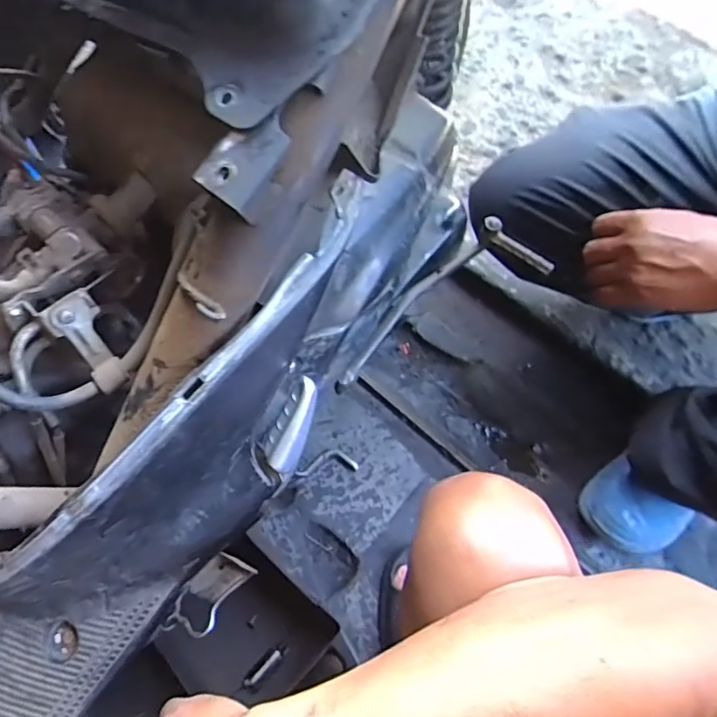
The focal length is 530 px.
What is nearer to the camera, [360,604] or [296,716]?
[296,716]

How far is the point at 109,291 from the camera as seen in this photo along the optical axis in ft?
1.270

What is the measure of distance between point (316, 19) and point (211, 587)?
1.556 ft

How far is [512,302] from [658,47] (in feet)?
2.525

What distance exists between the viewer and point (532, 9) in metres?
1.247

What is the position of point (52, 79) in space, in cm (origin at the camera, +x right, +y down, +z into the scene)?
(-26.4, -24.1, 40.8)

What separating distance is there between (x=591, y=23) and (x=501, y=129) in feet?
1.372

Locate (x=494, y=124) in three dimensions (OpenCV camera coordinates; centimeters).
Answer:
(27.1, -48.3, 109.8)

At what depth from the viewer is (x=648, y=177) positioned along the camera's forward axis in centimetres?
67.6

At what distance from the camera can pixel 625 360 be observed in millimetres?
920

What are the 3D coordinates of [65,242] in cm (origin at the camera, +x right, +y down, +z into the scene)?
(-19.9, -7.9, 33.0)

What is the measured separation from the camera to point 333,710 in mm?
291

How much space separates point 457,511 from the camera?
36.7 cm

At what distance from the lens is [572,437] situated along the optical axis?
871mm

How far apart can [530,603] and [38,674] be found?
386mm

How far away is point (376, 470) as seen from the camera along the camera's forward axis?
78.6 centimetres

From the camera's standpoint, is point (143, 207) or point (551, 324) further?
point (551, 324)

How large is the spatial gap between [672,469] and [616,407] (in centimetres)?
23.8

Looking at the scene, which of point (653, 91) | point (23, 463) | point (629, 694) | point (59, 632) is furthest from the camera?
point (653, 91)

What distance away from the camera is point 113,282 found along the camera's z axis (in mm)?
385

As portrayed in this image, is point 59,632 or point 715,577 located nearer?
point 59,632

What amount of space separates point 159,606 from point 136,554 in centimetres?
5.3

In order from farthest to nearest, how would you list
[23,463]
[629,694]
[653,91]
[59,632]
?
[653,91]
[59,632]
[23,463]
[629,694]
